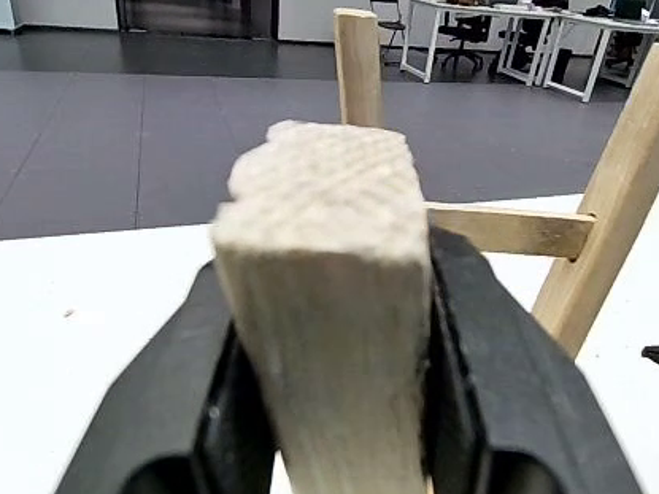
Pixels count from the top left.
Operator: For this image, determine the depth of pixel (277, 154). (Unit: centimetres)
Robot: 7.3 centimetres
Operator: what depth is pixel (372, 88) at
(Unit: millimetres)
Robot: 160 millimetres
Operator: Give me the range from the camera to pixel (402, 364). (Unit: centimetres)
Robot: 6.4 centimetres
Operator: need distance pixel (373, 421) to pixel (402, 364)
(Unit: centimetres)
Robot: 1.2 centimetres
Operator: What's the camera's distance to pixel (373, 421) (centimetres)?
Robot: 7.0 centimetres
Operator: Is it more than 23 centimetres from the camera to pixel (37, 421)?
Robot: yes
